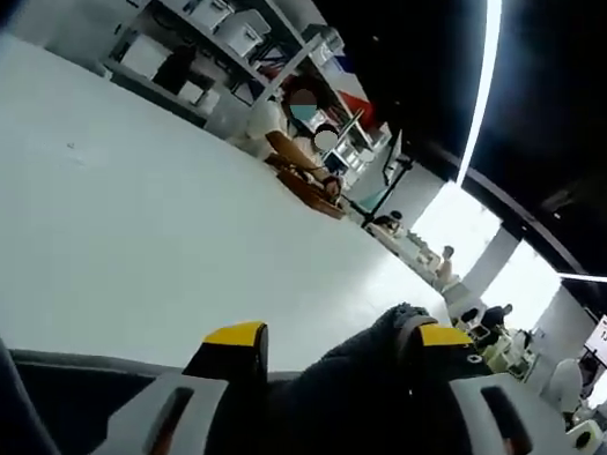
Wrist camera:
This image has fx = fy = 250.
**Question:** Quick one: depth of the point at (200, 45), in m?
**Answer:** 1.81m

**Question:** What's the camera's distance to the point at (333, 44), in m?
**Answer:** 2.15m

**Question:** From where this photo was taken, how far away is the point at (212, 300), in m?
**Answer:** 0.21m

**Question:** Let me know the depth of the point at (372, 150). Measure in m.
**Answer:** 4.43m

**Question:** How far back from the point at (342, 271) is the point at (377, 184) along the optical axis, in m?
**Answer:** 4.51m

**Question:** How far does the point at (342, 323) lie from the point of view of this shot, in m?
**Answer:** 0.32m

